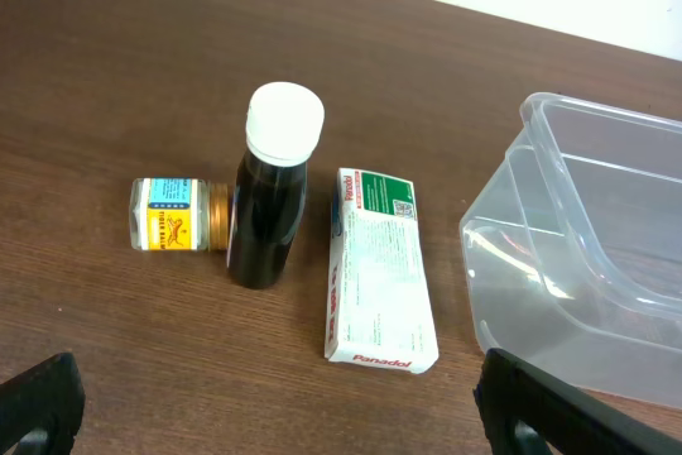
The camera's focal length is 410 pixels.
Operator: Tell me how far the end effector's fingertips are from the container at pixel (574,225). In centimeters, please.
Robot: 15.0 centimeters
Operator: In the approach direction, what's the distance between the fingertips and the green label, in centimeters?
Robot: 17.3 centimeters
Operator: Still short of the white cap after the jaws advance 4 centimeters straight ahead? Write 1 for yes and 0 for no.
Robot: 1
